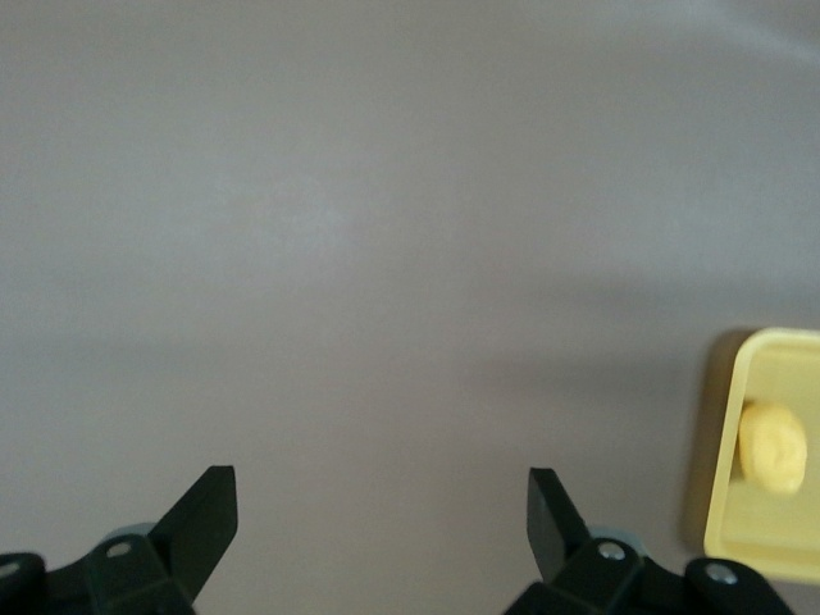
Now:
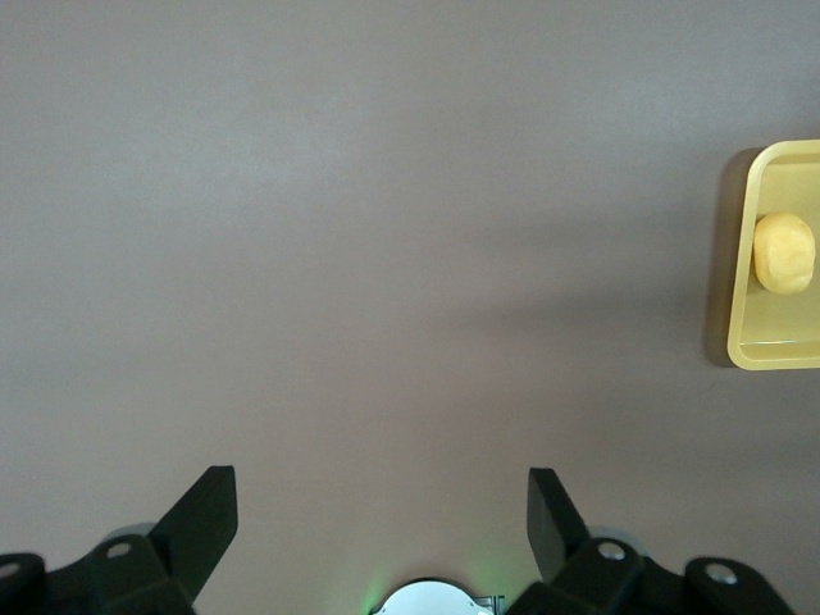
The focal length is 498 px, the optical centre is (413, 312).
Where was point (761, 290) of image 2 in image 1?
[745, 483]
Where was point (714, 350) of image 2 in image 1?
[691, 534]
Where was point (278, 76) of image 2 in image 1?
[258, 192]
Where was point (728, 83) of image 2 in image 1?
[720, 260]
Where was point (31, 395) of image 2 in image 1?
out of view
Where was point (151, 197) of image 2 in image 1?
[115, 290]
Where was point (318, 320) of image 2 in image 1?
[262, 439]
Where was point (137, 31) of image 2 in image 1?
[130, 133]
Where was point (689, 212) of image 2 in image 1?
[671, 385]
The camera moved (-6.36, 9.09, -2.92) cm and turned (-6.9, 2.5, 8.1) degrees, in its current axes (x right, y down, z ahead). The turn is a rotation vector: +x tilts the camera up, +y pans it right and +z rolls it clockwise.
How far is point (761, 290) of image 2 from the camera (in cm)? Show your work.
Match in image 1: (745, 483)
Lens distortion: small
Corrected for the turn = (745, 483) rotated by (6.9, -2.5, -8.1) degrees = (721, 371)
Disparity in y = 371 - 290 = 81 px
Pixels from centre = 371 - 312 = 59 px
Depth = (focal length * move down - pixels from centre * move ahead) / disparity = (498 * 9.09 - 59 * (-2.92)) / 81 = (4526.82 - (-172.28)) / 81 = 4699.1 / 81 = 58.0 cm
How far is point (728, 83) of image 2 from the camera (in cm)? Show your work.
Match in image 1: (720, 260)
Lens distortion: small
Corrected for the turn = (720, 260) rotated by (6.9, -2.5, -8.1) degrees = (684, 159)
Disparity in y = 159 - 83 = 76 px
Pixels from centre = 159 - 312 = -153 px
Depth = (focal length * move down - pixels from centre * move ahead) / disparity = (498 * 9.09 - (-153) * (-2.92)) / 76 = (4526.82 - 446.76) / 76 = 4080.06 / 76 = 53.7 cm
